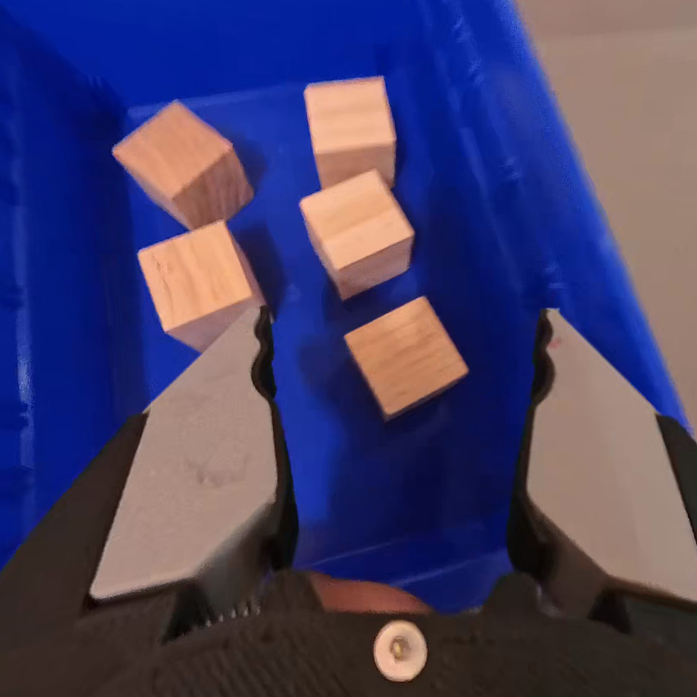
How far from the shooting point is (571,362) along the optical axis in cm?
9.7

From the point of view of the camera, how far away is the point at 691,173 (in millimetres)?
237

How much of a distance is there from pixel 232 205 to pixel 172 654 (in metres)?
0.22

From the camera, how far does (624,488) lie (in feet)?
0.22

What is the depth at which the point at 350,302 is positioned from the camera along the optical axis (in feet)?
0.76

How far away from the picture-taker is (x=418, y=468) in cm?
20.8

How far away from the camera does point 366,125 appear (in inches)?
8.32

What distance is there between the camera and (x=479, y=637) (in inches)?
1.95

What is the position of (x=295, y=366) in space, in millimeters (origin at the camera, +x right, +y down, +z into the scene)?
(-23, 8, 226)

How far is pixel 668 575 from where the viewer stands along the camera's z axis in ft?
0.18

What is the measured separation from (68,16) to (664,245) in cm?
32.2

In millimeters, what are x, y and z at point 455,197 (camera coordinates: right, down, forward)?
(58, -79, 220)

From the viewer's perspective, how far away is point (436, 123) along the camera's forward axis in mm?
227

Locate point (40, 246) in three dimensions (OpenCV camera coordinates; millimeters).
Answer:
(-127, -44, 206)
